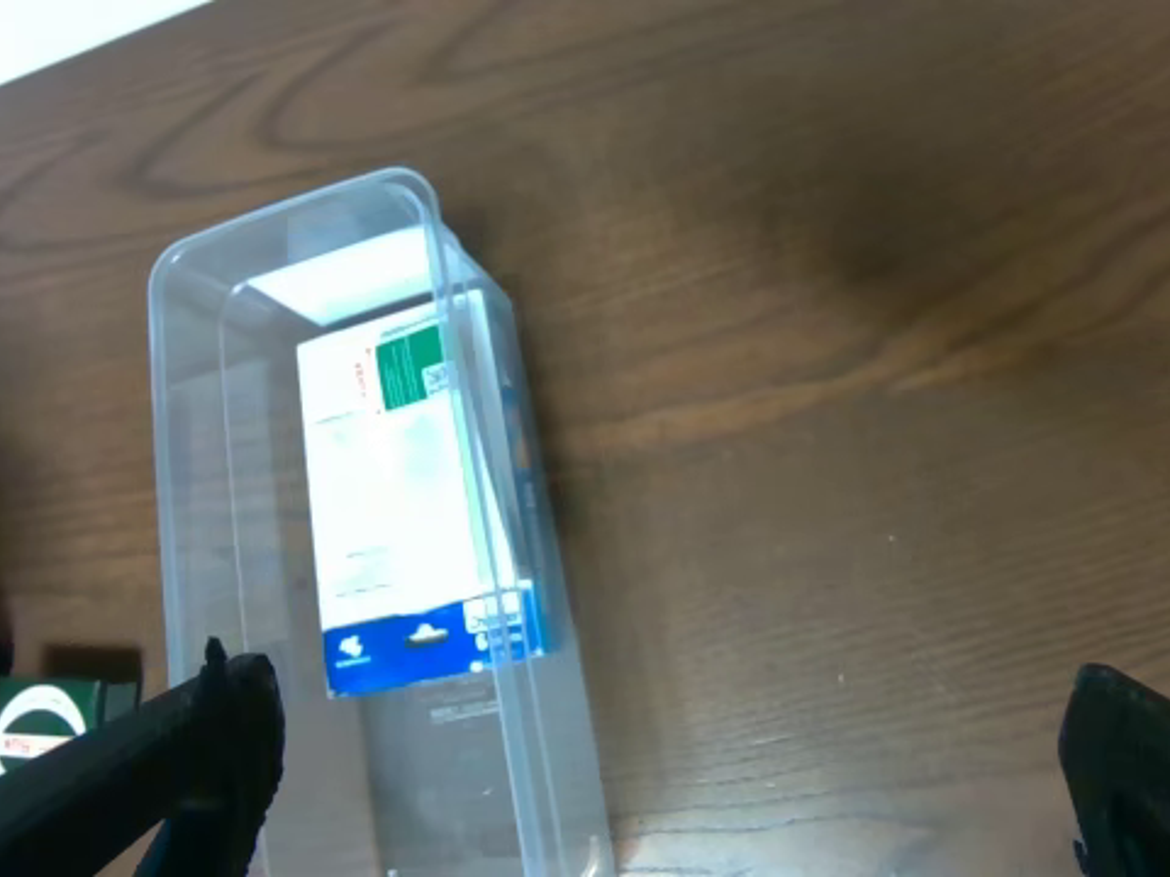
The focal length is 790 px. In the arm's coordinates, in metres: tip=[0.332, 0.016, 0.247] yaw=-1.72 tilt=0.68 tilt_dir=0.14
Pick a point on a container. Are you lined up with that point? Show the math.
Container: at (537, 729)
Where the gripper would land if lowered vertically: (805, 643)
Error right in the image ≈ -0.101 m
Error up in the image ≈ -0.032 m
Image right, in the arm's axes = (cos(yaw), sin(yaw)) = (cos(-1.72), sin(-1.72)) = (-0.149, -0.989)
Image up, in the arm's axes = (-sin(yaw), cos(yaw)) = (0.989, -0.149)
Move = error right · image right + error up · image up = -0.101 · (-0.149, -0.989) + (-0.032) · (0.989, -0.149) = (-0.017, 0.105) m
New position = tip + move = (0.332, 0.016) + (-0.017, 0.105) = (0.315, 0.121) m
Distance to move = √((-0.017)² + 0.105²) = 0.106 m
Lined up (within 0.02 m)? 0.106 ≥ 0.02, so no
